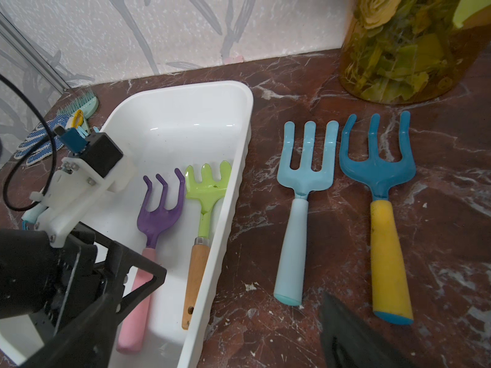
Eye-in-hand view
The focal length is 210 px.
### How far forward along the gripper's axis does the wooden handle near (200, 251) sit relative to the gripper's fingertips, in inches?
4.7 inches

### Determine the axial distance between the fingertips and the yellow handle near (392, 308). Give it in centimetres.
4.6 centimetres

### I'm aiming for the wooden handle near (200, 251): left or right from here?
left

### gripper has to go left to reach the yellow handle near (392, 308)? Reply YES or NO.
NO

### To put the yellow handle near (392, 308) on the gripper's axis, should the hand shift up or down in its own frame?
down

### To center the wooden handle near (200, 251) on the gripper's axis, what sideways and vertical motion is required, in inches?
0.7 inches to the left, 3.2 inches down

